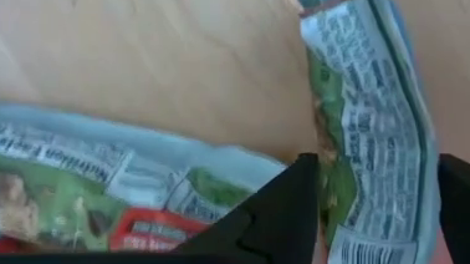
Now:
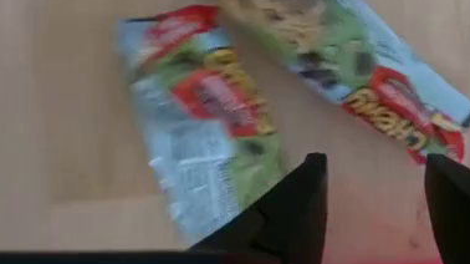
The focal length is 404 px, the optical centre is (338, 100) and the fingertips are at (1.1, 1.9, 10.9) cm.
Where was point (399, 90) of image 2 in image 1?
[146, 236]
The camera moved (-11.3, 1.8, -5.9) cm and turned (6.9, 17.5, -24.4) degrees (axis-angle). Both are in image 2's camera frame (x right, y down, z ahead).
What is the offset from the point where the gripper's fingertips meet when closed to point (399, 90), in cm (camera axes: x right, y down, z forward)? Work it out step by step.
In image 1: (146, 236)
Lens distortion: small
Without the rotation = (146, 236) rotated by (-6.9, -17.5, 24.4) degrees = (-117, 182)
Shift in x = -117 − 399 = -516 px
Pixels from centre = -117 − 338 = -455 px
Depth = (focal length × move right − pixels from centre × move ahead) ÷ shift = (404 × (-11.3) − (-455) × (-5.9)) ÷ (-516) = (-4565.2 − 2684.5) ÷ (-516) = -7249.7 ÷ (-516) = 14.0 cm
Right of the camera = (x − centre x) × depth ÷ focal length = (399 − 338) × 14.0 ÷ 404 = 2.1 cm
Down from the camera = (y − centre y) × depth ÷ focal length = (90 − 100) × 14.0 ÷ 404 = -0.3 cm
Offset = (right, down, depth) − fingertips = (2.1, -0.3, 14.0) − (1.1, 1.9, 10.9) = (1.0, -2.2, 3.1) cm
Would closing now pinch that exact spot? no
